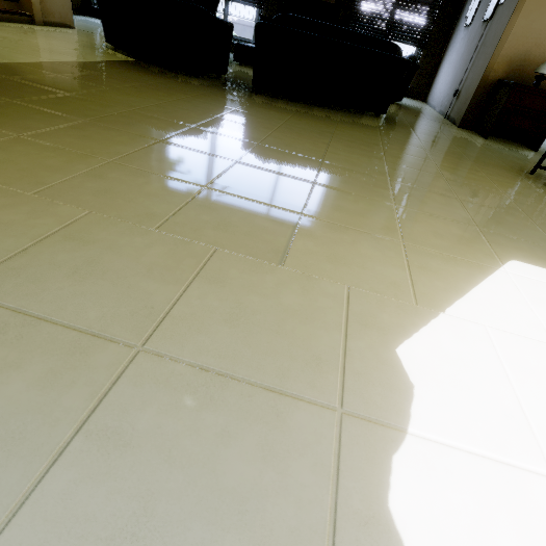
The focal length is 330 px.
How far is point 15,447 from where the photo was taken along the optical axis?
586 millimetres

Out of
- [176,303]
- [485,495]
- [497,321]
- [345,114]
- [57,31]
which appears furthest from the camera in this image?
[57,31]

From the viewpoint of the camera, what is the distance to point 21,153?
1572 millimetres

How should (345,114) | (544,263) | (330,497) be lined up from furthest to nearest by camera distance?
(345,114)
(544,263)
(330,497)

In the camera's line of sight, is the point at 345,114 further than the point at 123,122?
Yes

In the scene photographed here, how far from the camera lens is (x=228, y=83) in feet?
15.3

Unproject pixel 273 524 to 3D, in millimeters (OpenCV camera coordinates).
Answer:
(0, 432, 560)

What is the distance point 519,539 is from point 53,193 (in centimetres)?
171

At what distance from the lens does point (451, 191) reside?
246 centimetres

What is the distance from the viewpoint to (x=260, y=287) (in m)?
1.09

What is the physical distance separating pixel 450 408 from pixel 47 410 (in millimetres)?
914

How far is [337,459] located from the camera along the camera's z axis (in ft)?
2.21

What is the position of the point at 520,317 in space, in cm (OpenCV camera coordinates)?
(94, 17, 124)

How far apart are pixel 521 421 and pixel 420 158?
288 cm

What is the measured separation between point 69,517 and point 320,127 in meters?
3.59

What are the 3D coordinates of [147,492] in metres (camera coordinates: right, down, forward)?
(-0.22, 0.38, 0.57)

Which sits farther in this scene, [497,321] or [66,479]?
[497,321]

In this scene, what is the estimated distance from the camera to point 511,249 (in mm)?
1777

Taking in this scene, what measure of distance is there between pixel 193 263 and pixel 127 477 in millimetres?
674

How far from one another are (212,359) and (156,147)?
161 cm

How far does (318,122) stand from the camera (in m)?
3.67

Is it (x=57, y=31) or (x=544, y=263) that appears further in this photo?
(x=57, y=31)

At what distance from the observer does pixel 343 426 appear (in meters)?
0.73
